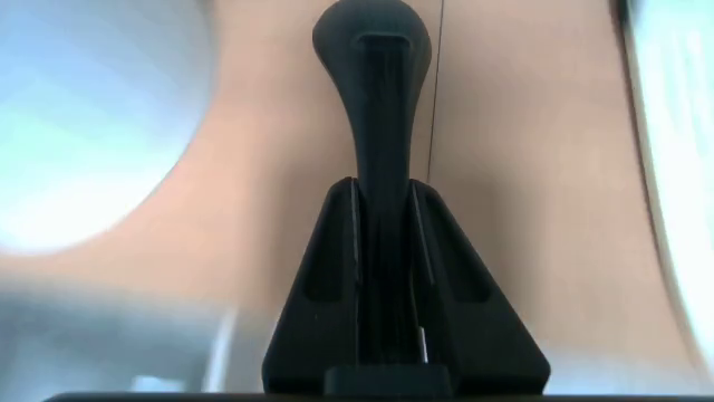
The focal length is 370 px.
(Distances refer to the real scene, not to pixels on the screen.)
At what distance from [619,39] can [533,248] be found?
12.7cm

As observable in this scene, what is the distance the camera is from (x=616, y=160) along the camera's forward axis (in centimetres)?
17.3

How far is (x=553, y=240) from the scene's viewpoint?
6.54 inches

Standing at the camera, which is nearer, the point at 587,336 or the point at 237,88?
the point at 587,336

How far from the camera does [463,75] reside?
200mm

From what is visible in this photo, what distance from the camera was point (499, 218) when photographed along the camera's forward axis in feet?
0.567

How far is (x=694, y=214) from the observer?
0.151 m

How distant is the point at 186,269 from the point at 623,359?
20.4 cm

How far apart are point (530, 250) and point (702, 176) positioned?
79 mm

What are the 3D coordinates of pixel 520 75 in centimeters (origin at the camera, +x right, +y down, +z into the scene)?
(9.0, -6.8, 19.5)

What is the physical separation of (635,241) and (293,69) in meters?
0.192

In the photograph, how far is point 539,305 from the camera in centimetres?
15.9

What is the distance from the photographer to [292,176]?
0.192 meters

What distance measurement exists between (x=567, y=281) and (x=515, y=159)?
62 mm

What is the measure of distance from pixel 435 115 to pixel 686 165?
0.114 m

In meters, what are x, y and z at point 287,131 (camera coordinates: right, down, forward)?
(-0.038, -0.039, 0.199)

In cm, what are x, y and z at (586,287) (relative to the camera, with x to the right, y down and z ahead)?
(10.2, 3.8, 15.8)

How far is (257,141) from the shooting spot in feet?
0.653

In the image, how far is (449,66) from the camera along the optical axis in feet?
0.666
